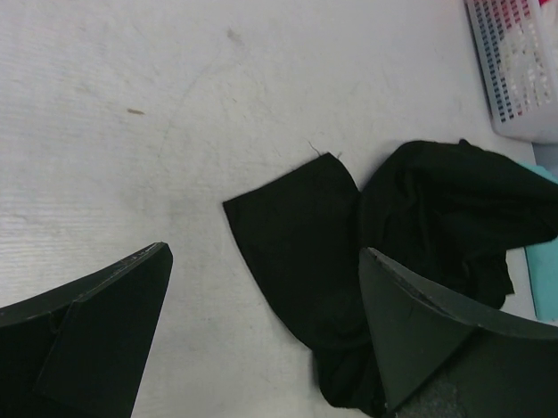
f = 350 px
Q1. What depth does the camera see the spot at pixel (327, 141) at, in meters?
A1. approx. 0.371 m

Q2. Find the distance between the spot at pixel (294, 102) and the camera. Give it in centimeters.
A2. approx. 35.6 cm

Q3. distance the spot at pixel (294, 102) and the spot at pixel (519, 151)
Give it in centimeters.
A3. approx. 49.1 cm

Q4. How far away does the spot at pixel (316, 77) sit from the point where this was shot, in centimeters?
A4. approx. 38.1 cm

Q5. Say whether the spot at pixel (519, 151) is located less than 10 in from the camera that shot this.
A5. no

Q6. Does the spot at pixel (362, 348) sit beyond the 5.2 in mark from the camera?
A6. yes

